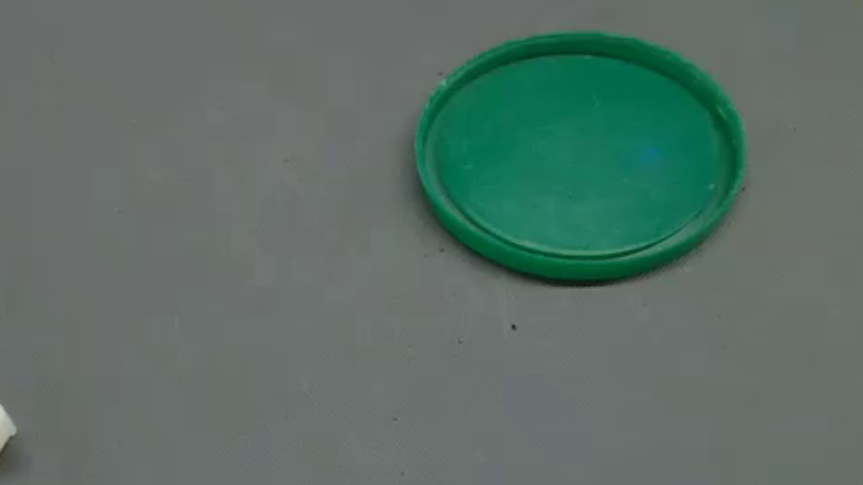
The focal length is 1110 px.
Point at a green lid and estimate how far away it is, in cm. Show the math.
Pixel: (581, 155)
Endpoints: (417, 157), (744, 157)
Size in the image = 744 - 417 = 327 px
Physical size ≈ 8.7 cm
Depth = focal length × physical size / size in the image = 1110 × 8.7 / 327 = 29.5 cm
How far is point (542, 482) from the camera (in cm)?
25.8
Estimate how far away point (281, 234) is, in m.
0.31
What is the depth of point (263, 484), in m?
0.27
